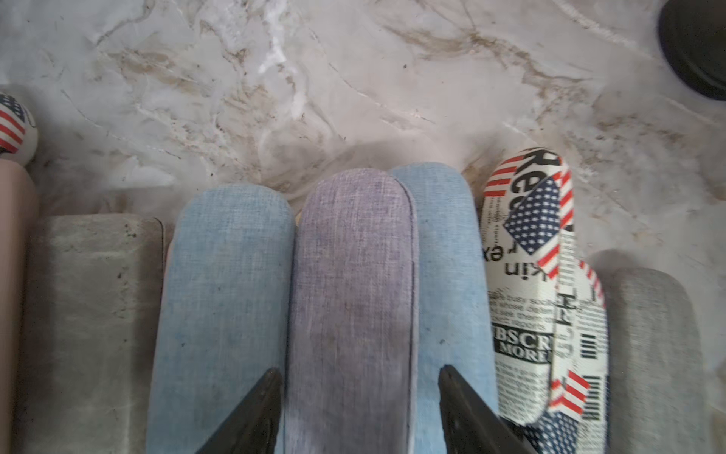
- My fingers vs the flag-printed newsprint case at 545,290: how far apart, left to right?
- 10 cm to the right
- Approach-axis distance from fingertips to the flag-printed newsprint case at 545,290, please.
- about 5 cm
